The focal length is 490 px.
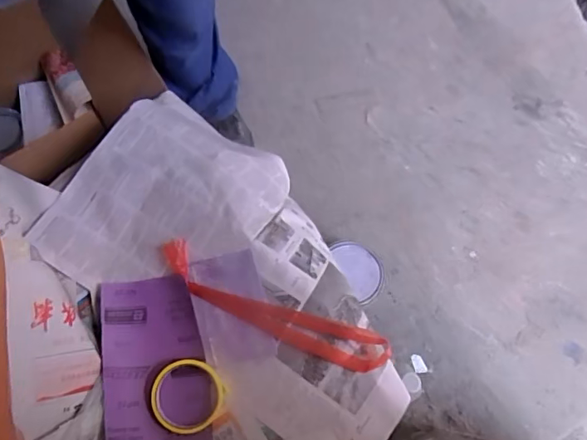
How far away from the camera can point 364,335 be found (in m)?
0.618

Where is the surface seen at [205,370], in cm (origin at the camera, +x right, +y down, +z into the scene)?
(-11.7, 19.9, 64.0)

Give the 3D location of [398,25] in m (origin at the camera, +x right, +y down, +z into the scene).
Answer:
(0.268, -0.502, 1.296)

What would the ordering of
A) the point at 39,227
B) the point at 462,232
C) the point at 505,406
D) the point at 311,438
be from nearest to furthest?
1. the point at 311,438
2. the point at 39,227
3. the point at 505,406
4. the point at 462,232

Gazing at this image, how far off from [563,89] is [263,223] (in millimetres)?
968

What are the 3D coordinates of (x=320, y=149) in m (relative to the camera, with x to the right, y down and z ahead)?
(0.062, -0.166, 1.176)

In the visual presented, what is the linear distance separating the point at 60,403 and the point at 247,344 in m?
0.234

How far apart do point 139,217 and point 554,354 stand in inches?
35.19

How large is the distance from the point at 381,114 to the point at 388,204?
0.751 feet

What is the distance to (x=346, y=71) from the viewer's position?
48.97 inches

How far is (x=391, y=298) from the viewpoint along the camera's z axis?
106.0 centimetres

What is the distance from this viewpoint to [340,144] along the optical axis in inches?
46.74

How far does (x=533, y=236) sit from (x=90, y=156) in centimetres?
96.7

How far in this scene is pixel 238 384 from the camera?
0.628 m

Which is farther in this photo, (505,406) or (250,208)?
(505,406)

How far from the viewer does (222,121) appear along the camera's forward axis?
42.38 inches

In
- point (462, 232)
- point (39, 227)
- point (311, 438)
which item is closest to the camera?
point (311, 438)

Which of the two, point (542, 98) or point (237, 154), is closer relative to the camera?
point (237, 154)

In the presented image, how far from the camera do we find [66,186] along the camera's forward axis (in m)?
0.691

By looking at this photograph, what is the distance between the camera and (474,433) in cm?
98.9

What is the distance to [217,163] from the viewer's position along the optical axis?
27.53 inches

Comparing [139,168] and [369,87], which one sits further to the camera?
[369,87]

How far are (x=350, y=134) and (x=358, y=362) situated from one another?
699 millimetres
